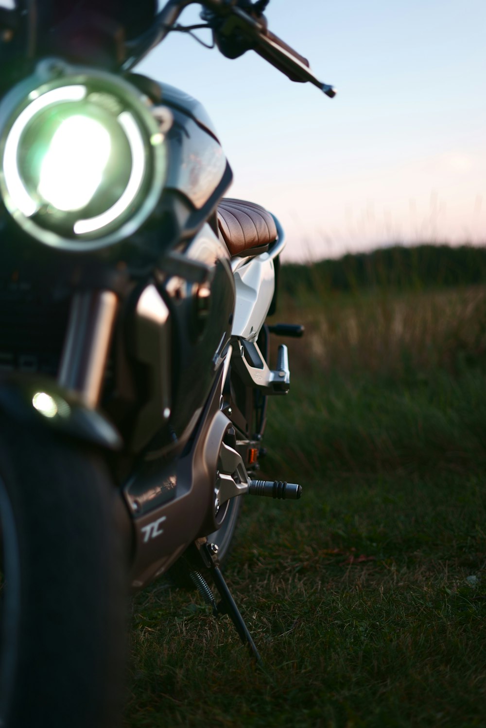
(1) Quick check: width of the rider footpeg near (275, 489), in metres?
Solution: 0.03 meters
